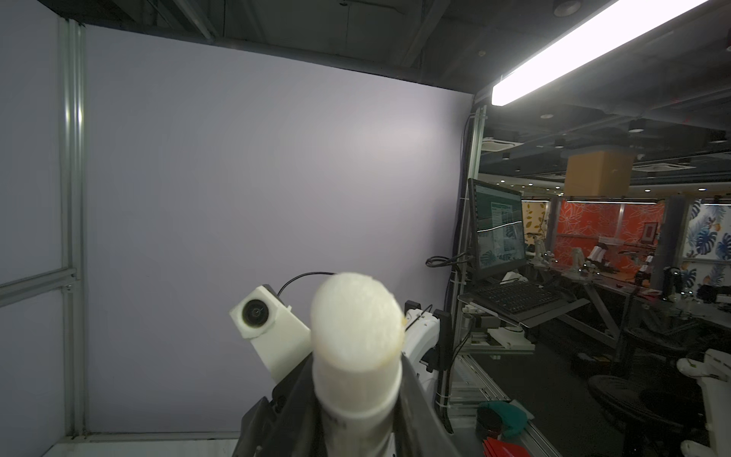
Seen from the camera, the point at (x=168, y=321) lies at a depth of 69.7 centimetres.
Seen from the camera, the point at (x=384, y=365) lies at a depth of 6.3 centimetres.
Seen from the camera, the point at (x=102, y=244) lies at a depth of 65.9 centimetres.
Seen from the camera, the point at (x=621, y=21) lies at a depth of 37.6 centimetres.
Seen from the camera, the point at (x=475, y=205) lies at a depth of 61.4 centimetres.
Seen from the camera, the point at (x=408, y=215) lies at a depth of 75.3 centimetres.
